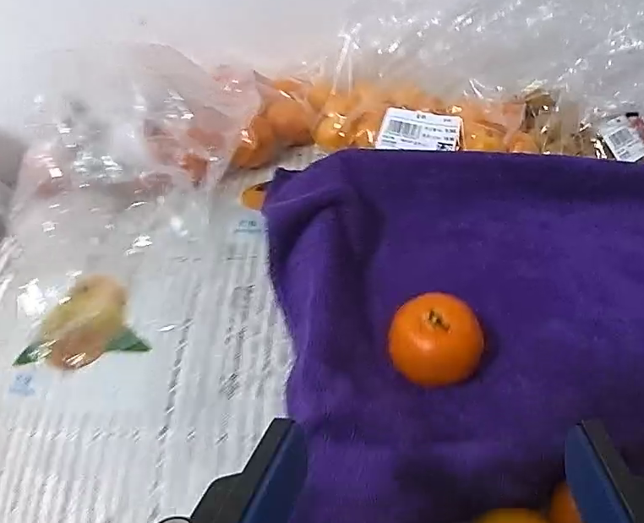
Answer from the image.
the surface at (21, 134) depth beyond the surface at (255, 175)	4.6 inches.
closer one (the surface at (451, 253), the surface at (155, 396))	The surface at (155, 396).
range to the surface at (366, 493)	6.7 inches.
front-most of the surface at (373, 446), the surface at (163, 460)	The surface at (373, 446).
